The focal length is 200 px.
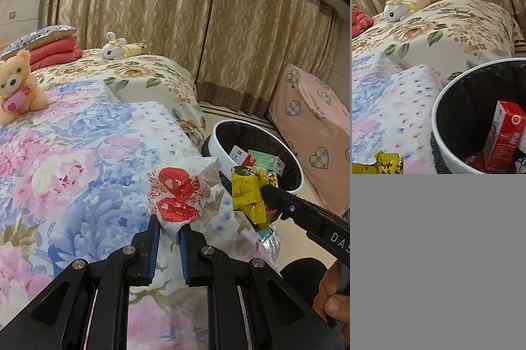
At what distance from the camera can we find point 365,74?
1.780ft

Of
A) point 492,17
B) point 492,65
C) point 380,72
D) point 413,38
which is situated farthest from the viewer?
point 492,17

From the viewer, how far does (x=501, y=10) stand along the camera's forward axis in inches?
49.05

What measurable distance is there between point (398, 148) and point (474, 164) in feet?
0.367

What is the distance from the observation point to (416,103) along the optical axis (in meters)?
0.319

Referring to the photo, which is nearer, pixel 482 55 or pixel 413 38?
pixel 482 55

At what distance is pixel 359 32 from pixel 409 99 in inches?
38.77

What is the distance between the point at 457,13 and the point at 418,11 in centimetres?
26.1

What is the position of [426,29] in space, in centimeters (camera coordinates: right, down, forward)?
(-3.7, -21.0, 70.8)

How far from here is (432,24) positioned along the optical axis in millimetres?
725

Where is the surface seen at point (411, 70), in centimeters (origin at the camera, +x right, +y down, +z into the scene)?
(-5.9, -3.7, 44.1)

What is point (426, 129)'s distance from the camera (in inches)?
10.11

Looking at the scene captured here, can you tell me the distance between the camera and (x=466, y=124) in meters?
0.278

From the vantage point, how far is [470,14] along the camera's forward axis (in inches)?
33.43

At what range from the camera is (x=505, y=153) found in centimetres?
24.1

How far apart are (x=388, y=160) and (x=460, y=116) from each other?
0.540 feet

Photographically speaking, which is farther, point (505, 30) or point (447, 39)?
point (505, 30)

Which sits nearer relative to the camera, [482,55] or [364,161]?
[364,161]

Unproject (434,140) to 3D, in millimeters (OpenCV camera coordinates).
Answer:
(-5, 63, 233)

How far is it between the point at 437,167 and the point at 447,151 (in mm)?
40

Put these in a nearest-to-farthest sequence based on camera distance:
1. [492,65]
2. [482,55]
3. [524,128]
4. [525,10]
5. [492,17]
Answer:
[524,128] < [492,65] < [482,55] < [492,17] < [525,10]

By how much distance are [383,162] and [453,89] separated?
16.4 cm

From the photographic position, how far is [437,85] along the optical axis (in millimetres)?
393
